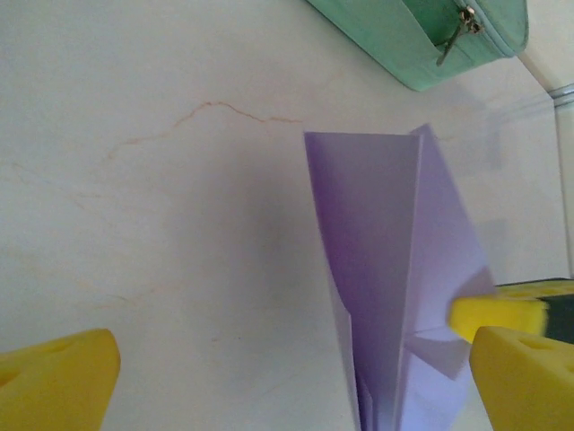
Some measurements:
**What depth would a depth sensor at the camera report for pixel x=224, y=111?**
Approximately 0.204 m.

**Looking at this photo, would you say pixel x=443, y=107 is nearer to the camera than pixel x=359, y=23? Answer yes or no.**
No.

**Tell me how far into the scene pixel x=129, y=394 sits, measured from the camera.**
Approximately 0.156 m.

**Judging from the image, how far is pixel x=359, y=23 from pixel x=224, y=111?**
Approximately 0.133 m.

